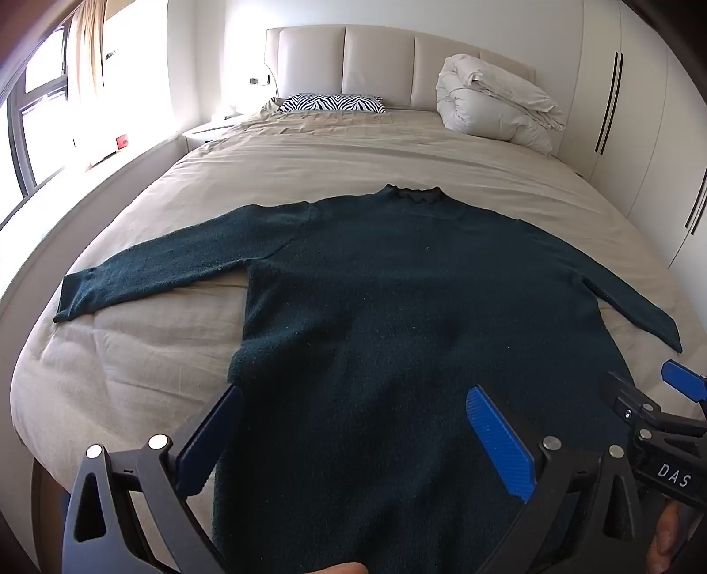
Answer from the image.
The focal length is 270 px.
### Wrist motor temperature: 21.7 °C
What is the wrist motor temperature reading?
The wrist motor temperature is 21.7 °C.

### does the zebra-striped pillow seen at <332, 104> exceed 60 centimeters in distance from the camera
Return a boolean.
true

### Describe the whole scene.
A dark sweater is spread out on a large bed with beige bedding in a bright bedroom. A striped pillow and a bundled white duvet lie near the padded headboard, with a window on the left and pale wardrobes on the right. Black gripper parts with blue pads reach in from the bottom of the view.

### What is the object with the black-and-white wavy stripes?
A pillow

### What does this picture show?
It shows a bedroom where a long-sleeved top is laid out flat on a bed in front of a gripper.

